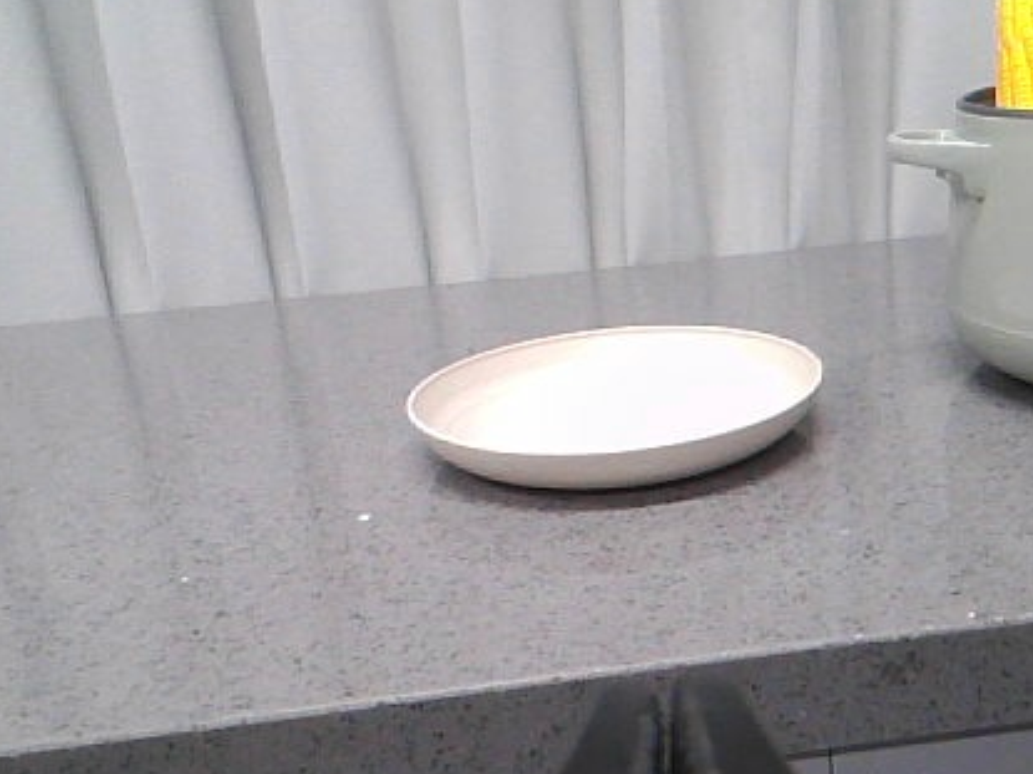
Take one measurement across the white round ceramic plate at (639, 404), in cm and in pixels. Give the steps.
Physical size ~ 18.6 cm
Opposite edges: (419, 429), (817, 385)
Apparent size = sqrt((817 - 419)**2 + (429 - 385)**2) = 400 px
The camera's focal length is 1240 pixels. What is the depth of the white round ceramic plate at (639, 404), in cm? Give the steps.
Distance from the camera = focal length * physical size / apparent size = 1240 * 18.6 / 400 = 57.7 cm
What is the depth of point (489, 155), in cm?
94.9
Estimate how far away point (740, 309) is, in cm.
81.8
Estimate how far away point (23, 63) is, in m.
0.900
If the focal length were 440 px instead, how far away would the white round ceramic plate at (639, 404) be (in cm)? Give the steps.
Distance from the camera = focal length * physical size / apparent size = 440 * 18.6 / 400 = 20.5 cm
